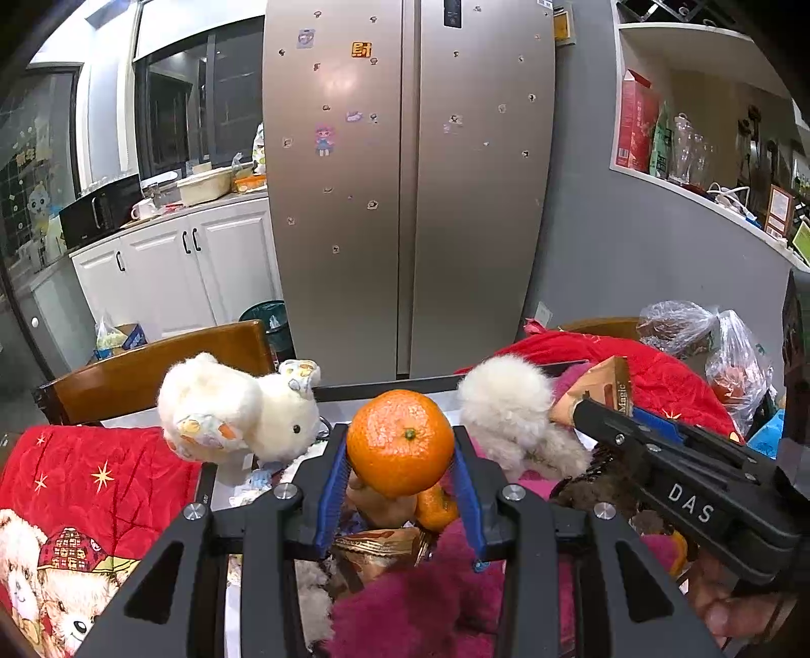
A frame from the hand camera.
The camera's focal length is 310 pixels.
the white plush toy at (215, 410) observed depth: 13.4 cm
more remote of the orange at (400, 442) and the steel fridge: the steel fridge
the orange at (400, 442) real width: 3.5 cm
est. distance the orange at (400, 442) to the steel fridge at (409, 117): 91.2 cm
